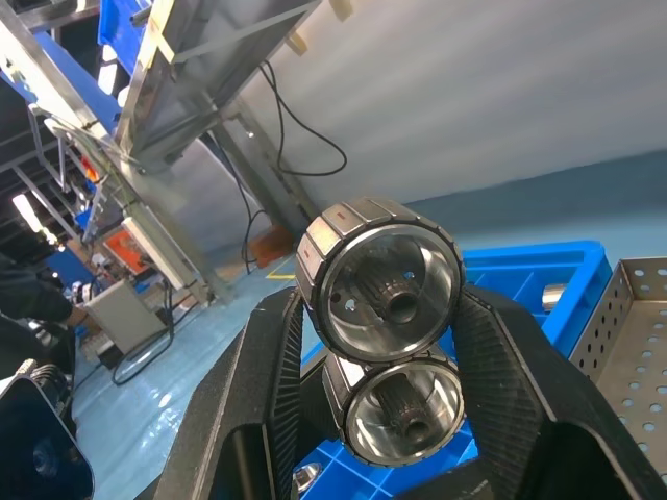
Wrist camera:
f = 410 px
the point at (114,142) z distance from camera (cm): 81
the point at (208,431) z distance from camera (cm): 6
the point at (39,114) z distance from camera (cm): 79
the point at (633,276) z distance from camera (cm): 31
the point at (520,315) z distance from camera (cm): 8
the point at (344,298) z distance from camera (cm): 9
